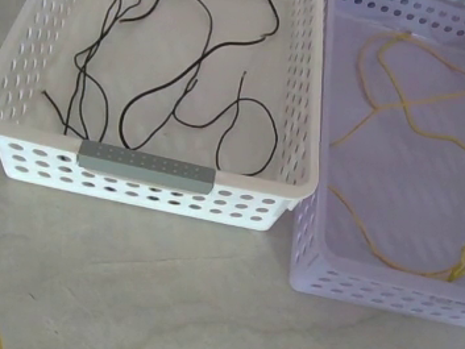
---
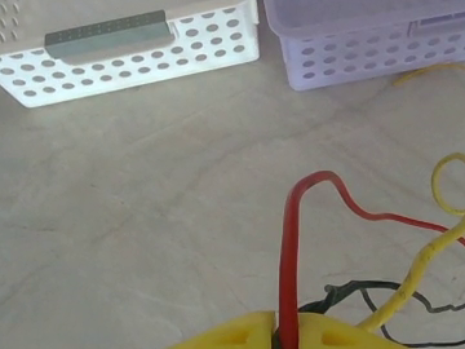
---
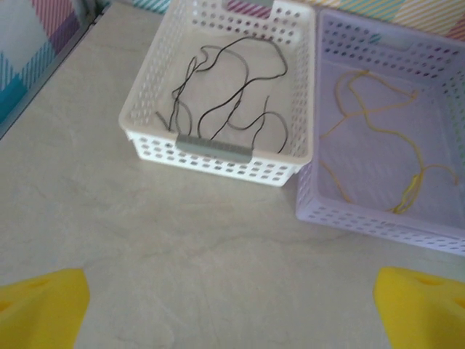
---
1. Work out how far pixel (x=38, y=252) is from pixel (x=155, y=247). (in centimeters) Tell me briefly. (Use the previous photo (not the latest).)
Looks like 8.3 cm.
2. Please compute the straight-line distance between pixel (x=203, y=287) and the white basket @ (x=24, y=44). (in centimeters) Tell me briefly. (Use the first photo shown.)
20.2 cm or so.
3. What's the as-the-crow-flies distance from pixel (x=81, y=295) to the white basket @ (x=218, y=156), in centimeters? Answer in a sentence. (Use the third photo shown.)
That's roughly 22.2 cm.
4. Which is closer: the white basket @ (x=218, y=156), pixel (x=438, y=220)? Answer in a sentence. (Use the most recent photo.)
The nearer one is the white basket @ (x=218, y=156).
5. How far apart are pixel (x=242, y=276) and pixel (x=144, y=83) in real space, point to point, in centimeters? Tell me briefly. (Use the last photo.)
Around 25.0 cm, point to point.
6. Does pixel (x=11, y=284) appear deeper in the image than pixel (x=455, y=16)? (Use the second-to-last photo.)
Yes
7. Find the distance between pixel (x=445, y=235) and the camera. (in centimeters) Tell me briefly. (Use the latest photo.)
Approximately 28.1 cm.
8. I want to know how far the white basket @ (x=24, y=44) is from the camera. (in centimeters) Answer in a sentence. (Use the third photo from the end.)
That's 34.1 cm.
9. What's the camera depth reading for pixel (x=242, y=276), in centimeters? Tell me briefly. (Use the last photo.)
Somewhere near 31.5 cm.
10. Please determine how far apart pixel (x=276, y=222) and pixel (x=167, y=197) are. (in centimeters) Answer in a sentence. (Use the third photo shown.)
It's about 13.5 cm.
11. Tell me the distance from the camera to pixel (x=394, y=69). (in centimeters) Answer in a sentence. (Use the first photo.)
The depth is 51.0 cm.
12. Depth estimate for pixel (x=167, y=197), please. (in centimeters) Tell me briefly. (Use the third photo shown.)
34.7 cm from the camera.
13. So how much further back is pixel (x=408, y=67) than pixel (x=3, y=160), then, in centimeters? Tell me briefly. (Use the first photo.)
About 17.5 cm.
